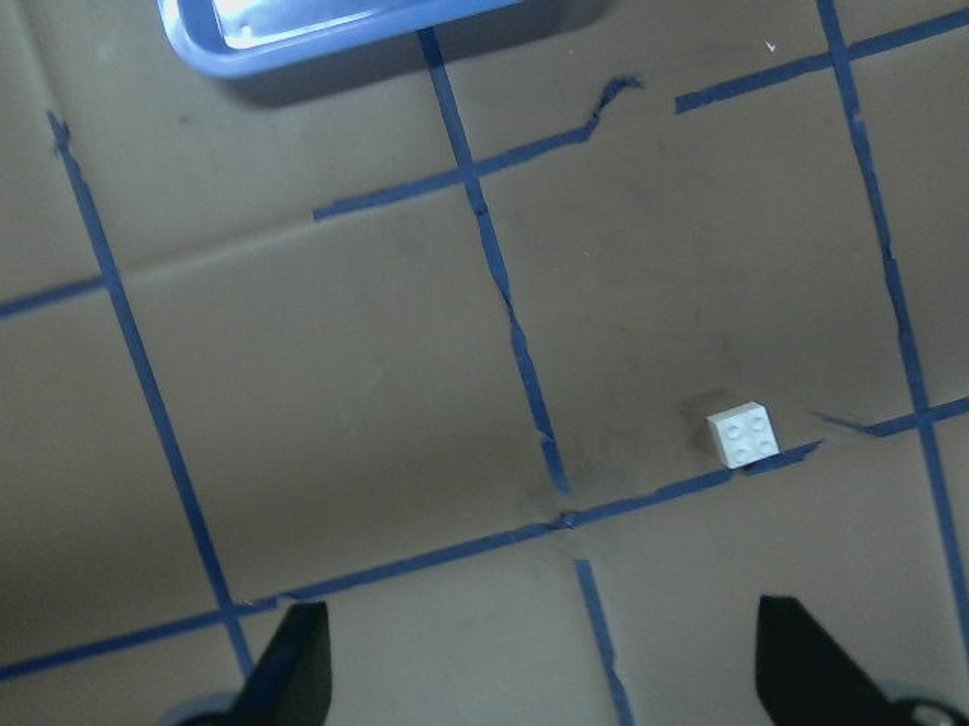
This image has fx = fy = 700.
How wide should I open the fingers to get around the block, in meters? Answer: 0.036 m
